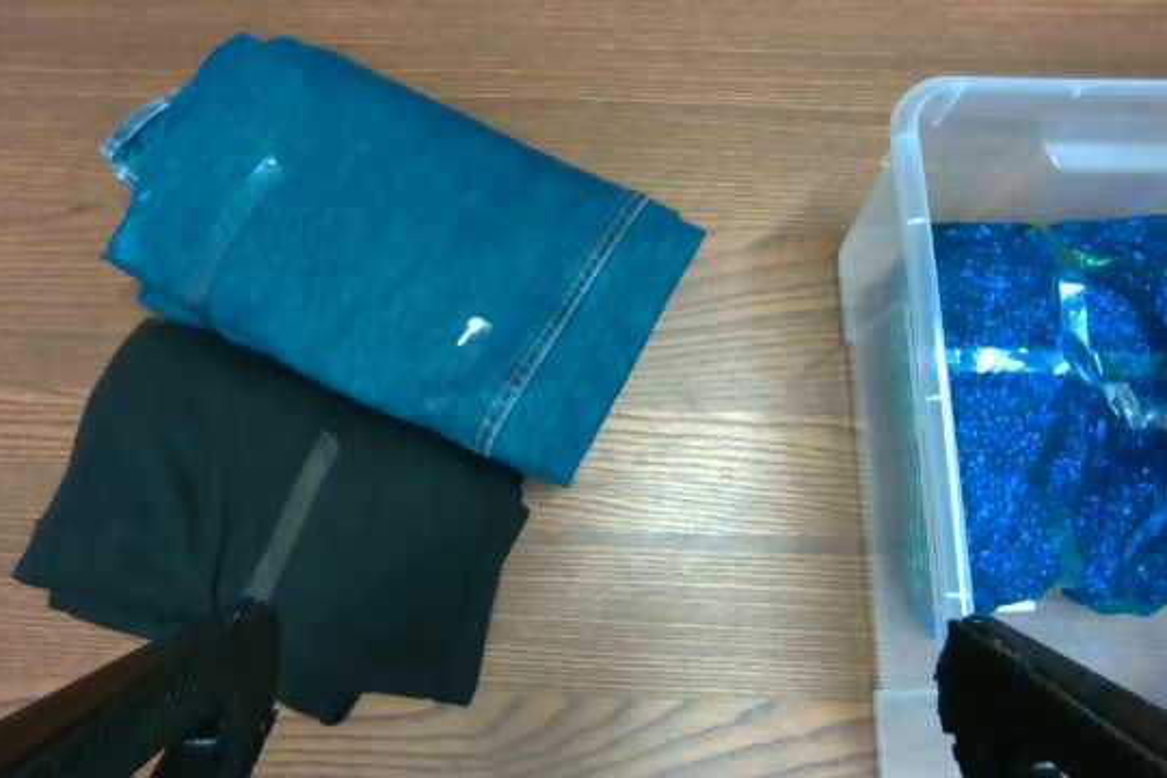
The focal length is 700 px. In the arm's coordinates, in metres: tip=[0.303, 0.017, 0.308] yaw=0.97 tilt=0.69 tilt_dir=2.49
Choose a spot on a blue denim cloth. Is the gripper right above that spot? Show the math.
Blue denim cloth: pixel (448, 273)
Going straight down, the gripper lands at: (590, 574)
Offset right in the image ≈ -0.081 m
Offset up in the image ≈ 0.160 m
Image right, in the arm's axes = (cos(yaw), sin(yaw)) = (cos(0.97), sin(0.97)) = (0.565, 0.825)
Image up, in the arm's axes = (-sin(yaw), cos(yaw)) = (-0.825, 0.565)
Move = offset right × image right + offset up × image up = -0.081 × (0.565, 0.825) + 0.160 × (-0.825, 0.565) = (-0.178, 0.024) m
Target = tip + move = (0.303, 0.017) + (-0.178, 0.024) = (0.125, 0.041) m
Length of the move = √((-0.178)² + 0.024²) = 0.180 m
Lined up (within 0.02 m)? 0.180 ≥ 0.02, so no
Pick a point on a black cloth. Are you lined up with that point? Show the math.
Black cloth: pixel (208, 422)
Going straight down, the gripper lands at: (590, 574)
Offset right in the image ≈ -0.206 m
Offset up in the image ≈ 0.077 m
Image right, in the arm's axes = (cos(yaw), sin(yaw)) = (cos(0.97), sin(0.97)) = (0.565, 0.825)
Image up, in the arm's axes = (-sin(yaw), cos(yaw)) = (-0.825, 0.565)
Move = offset right × image right + offset up × image up = -0.206 × (0.565, 0.825) + 0.077 × (-0.825, 0.565) = (-0.180, -0.126) m
Target = tip + move = (0.303, 0.017) + (-0.180, -0.126) = (0.123, -0.109) m
Length of the move = √((-0.180)² + (-0.126)²) = 0.220 m
Lined up (within 0.02 m)? 0.220 ≥ 0.02, so no
